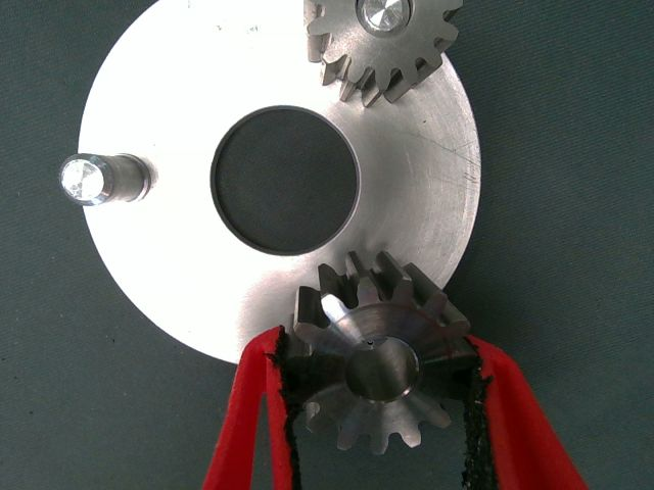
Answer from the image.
Distance of the small toothed steel gear @ (378, 357) from the lens? Report lengths in m. Write "unknown" for anything that's not in the picture.
=> 0.086 meters
Under 0.05 meters from the camera, the surface at (198, 164)?
=> no
Please report the distance between the lens and the surface at (191, 96). Report lengths in m.
=> 0.125 meters
At which pixel can you see the flat shiny metal disc, and how far away, in m? Write "unknown" for anything that's not in the picture.
=> (153, 265), 0.134 meters
Check whether the camera can see a machined steel disc.
=> yes
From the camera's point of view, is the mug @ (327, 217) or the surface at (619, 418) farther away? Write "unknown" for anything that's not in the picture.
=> unknown
